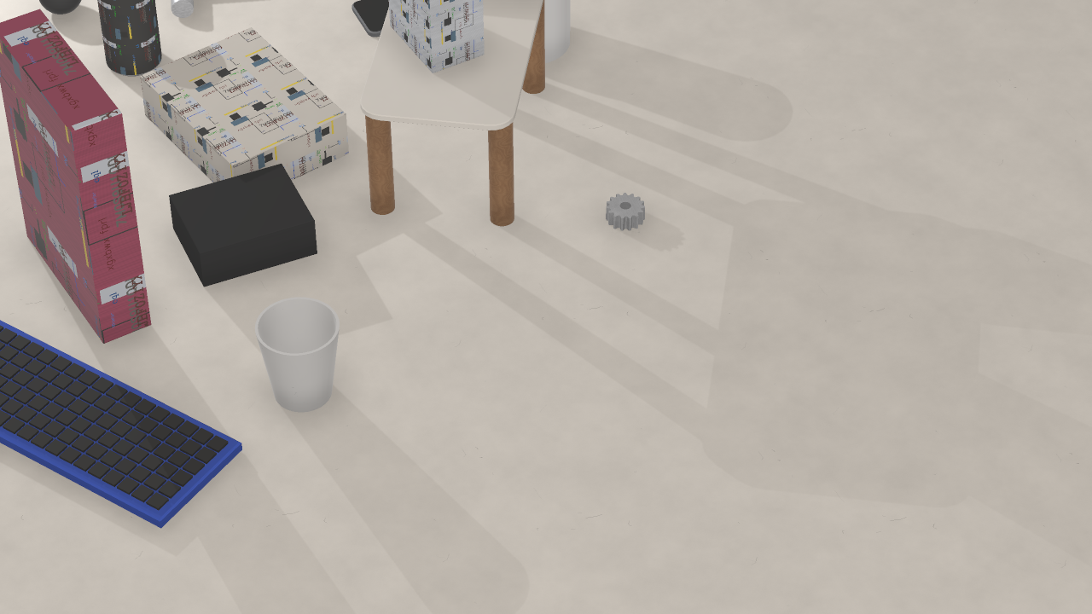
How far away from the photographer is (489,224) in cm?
311.9

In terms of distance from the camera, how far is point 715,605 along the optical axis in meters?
2.715

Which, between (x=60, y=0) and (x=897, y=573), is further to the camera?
(x=60, y=0)

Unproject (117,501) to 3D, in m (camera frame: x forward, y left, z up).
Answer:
(2.807, 0.429, -0.194)

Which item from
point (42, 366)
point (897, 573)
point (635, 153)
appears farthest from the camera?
point (635, 153)

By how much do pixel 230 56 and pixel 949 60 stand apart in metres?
0.848

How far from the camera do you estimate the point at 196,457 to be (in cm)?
283.9

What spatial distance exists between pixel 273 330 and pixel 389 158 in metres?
0.283

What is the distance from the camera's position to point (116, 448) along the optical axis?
2847mm

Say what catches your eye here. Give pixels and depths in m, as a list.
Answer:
- gear (625,211): 3.106 m
- keyboard (103,431): 2.866 m

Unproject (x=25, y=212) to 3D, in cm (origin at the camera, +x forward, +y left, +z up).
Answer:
(307.4, 57.1, 10.3)

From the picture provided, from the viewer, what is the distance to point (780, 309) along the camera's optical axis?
301.9cm

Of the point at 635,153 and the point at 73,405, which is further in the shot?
the point at 635,153

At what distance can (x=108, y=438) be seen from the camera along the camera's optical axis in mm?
2858

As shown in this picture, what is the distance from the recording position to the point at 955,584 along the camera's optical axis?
2.734m

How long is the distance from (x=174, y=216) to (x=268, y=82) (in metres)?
0.218

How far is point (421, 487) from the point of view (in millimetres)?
2830

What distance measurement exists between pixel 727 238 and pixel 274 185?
1.651ft
